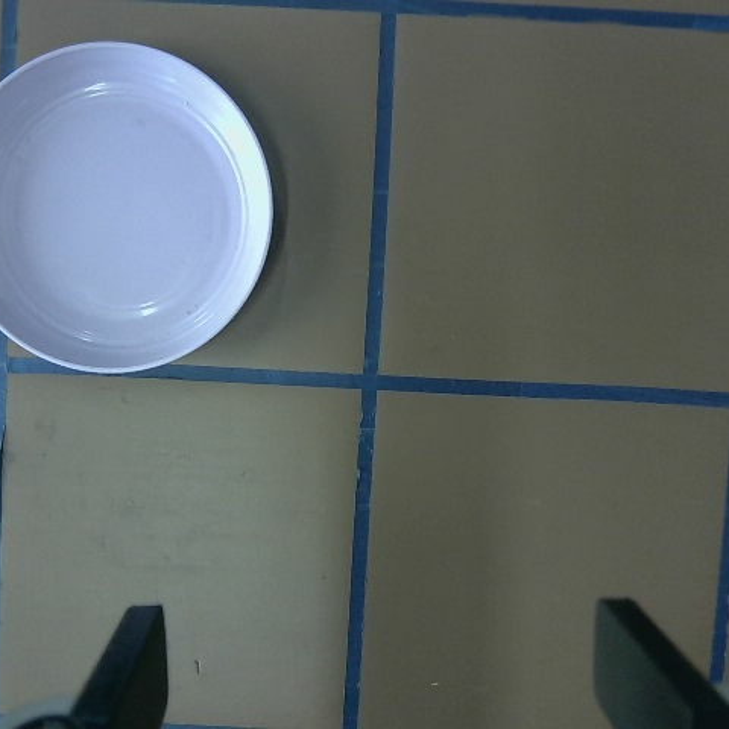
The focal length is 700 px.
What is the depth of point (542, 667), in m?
0.462
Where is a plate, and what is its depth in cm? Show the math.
Location: (108, 193)
Endpoints: (108, 43), (108, 371)
Span in pixels = 371 - 43 = 328 px
True span ≈ 19.8 cm
Distance from the camera = focal length * true span / span in pixels = 700 * 19.8 / 328 = 42.3 cm
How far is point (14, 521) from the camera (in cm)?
45.9
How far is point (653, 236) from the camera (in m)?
0.448
